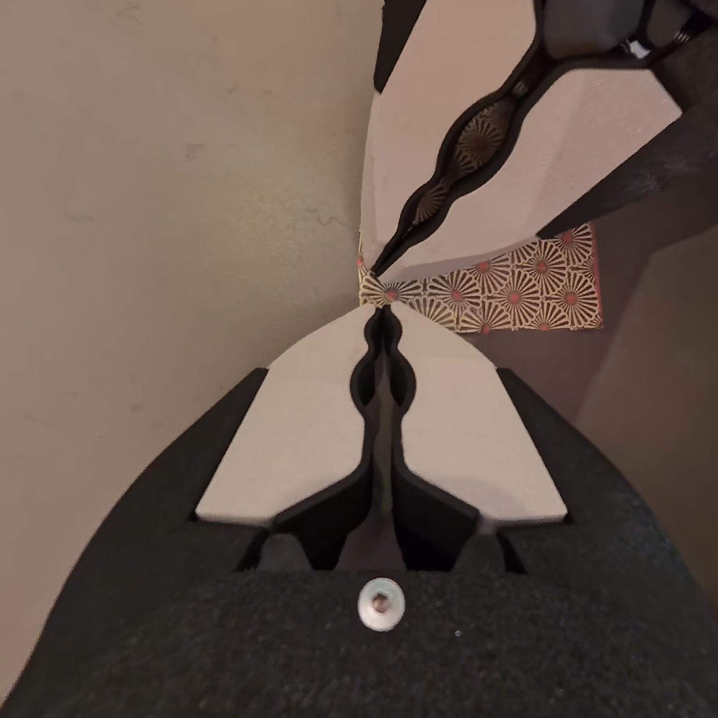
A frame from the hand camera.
Pixel (x=195, y=1) has a depth from the camera of 14.4 cm.
As the crow flies, the beige table at (x=127, y=225) to pixel (x=331, y=137) is 8.1 cm.
The distance from the camera to the paper at (x=515, y=299) is 15.0 cm.
Seen from the camera, the beige table at (x=127, y=225) lies at a depth of 14.0 cm.
From the camera's viewpoint, the farther of pixel (x=669, y=296) and pixel (x=519, y=534) is pixel (x=669, y=296).
Pixel (x=657, y=462) lies at roughly 15.2 cm from the camera.
The segment joining the paper at (x=515, y=299) and pixel (x=657, y=462) has a length of 9.0 cm.
The distance from the camera to pixel (x=434, y=425) is 7.9 cm.
